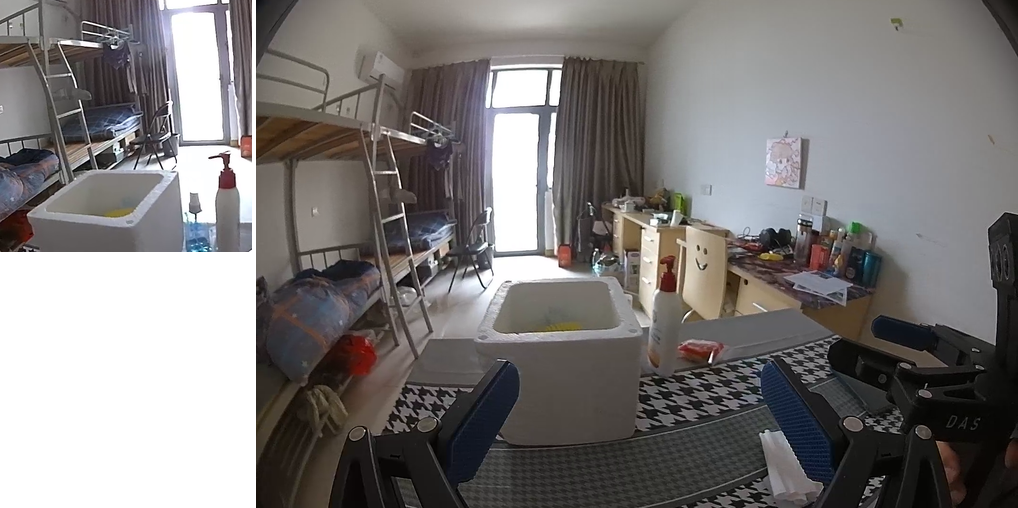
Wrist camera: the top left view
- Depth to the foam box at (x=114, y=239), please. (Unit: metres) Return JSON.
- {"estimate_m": 0.28}
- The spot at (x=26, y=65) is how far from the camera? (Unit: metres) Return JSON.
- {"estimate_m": 3.00}
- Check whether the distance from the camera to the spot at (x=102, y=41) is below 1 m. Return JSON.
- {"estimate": false}
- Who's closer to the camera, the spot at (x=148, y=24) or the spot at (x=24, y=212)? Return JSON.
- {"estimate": "spot at (x=24, y=212)"}
